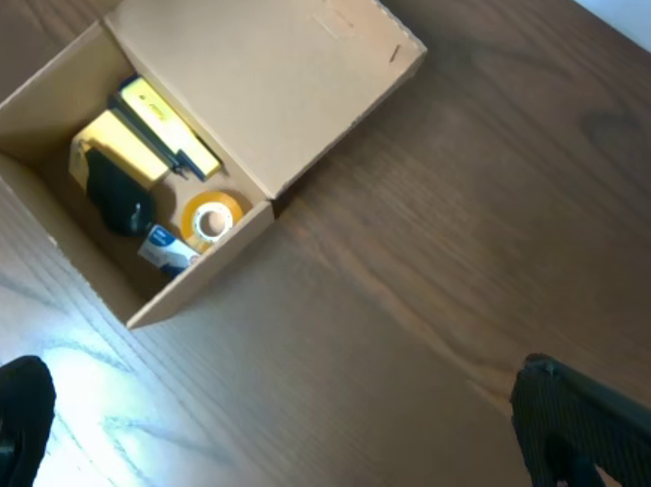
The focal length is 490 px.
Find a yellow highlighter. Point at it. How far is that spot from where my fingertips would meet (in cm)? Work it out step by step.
Where the fingertips would meet: pixel (274, 394), depth ≈ 9.5 cm
Yellow highlighter: pixel (142, 99), depth ≈ 42.1 cm
Ahead = object depth - fingertip depth = 42.1 - 9.5 = 32.6 cm
Right of the fingertips ≈ -11.6 cm
Down from the fingertips ≈ -13.7 cm
Total distance = √(ahead² + right² + down²) = √(32.6² + (-11.6)² + (-13.7)²) = 37.2 cm
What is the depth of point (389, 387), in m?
0.41
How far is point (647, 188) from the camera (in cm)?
43.4
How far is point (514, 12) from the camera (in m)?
0.46
